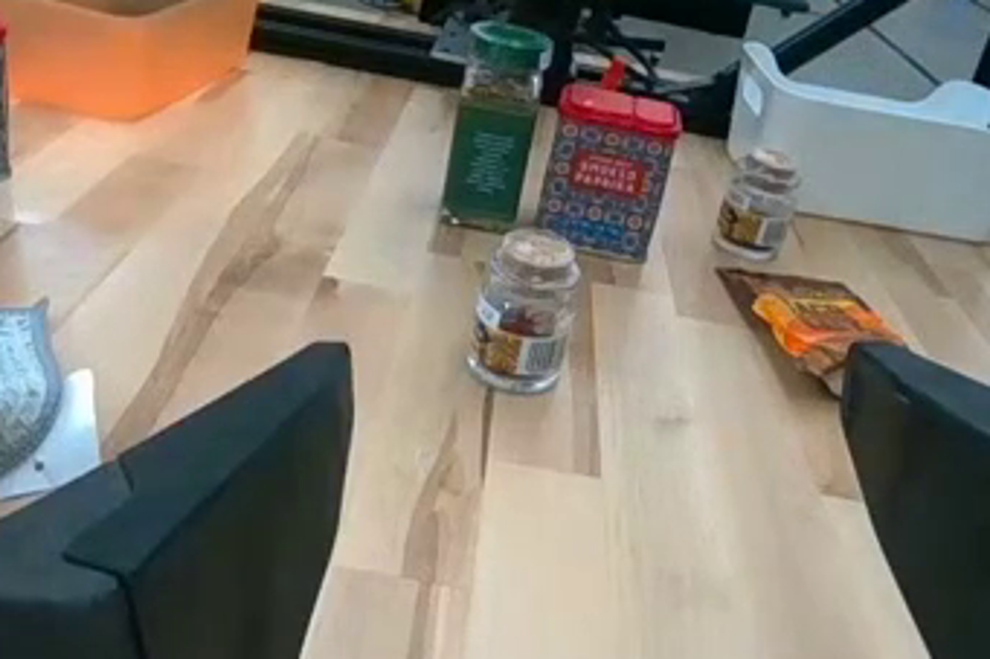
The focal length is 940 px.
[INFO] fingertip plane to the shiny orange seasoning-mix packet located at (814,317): 33.3 cm.
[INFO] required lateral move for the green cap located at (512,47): Left.
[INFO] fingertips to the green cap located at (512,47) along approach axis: 39.2 cm.
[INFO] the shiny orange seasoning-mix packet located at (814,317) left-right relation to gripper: Right.
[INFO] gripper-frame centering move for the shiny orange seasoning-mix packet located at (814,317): Right by 13.9 cm; down by 15.6 cm.
